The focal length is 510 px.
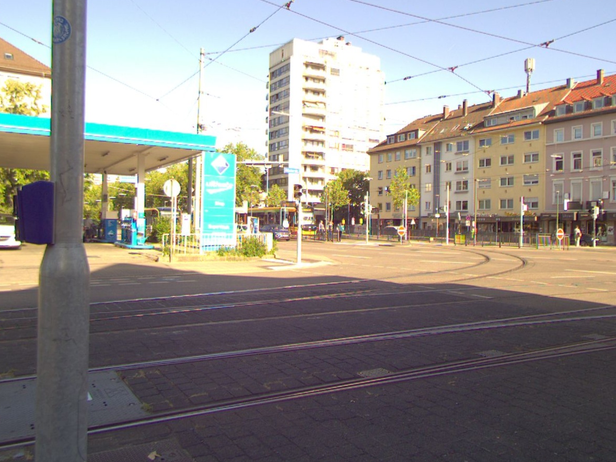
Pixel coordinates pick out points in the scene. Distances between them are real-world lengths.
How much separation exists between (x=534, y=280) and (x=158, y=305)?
358 inches

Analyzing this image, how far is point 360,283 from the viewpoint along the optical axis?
11.5m

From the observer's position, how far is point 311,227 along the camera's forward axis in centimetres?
5494

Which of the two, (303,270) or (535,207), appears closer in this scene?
(303,270)

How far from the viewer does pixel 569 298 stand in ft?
31.9

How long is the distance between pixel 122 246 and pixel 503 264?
16028mm

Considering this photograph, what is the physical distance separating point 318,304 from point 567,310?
405 centimetres

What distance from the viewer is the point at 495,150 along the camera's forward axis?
230 feet

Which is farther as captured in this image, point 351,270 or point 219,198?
point 219,198

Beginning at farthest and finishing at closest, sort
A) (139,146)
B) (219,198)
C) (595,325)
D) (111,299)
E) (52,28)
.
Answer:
1. (139,146)
2. (219,198)
3. (111,299)
4. (595,325)
5. (52,28)

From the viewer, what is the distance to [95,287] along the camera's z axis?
1059cm

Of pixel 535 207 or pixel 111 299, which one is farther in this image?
pixel 535 207

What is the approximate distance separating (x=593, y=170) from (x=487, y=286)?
5625 centimetres

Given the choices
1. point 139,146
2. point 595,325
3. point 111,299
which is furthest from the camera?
point 139,146

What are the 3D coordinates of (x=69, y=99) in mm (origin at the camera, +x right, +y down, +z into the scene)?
(-777, -412, 1635)

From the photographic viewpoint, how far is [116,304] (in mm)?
7902

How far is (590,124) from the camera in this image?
196 feet

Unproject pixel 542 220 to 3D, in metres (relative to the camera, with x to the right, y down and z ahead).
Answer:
(28.81, -1.28, 64.54)

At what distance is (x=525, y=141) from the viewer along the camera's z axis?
218 feet

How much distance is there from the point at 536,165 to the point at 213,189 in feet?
184

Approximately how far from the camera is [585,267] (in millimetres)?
16612

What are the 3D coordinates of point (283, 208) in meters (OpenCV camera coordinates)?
(-2.48, -2.19, 50.84)

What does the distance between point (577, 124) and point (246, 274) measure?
193 feet
